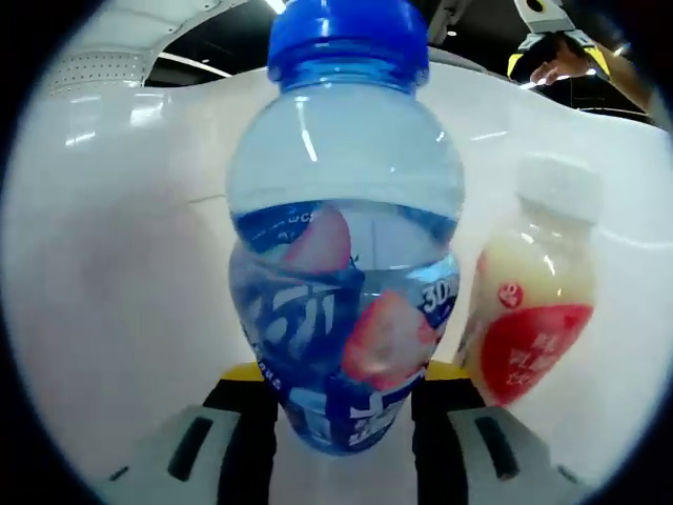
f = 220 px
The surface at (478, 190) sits 0.106 metres from the camera.
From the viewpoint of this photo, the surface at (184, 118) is 0.083 metres away.
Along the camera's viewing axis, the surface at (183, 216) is 0.098 metres out.
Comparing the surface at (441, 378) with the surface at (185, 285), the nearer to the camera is the surface at (441, 378).
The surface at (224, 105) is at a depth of 0.091 metres.
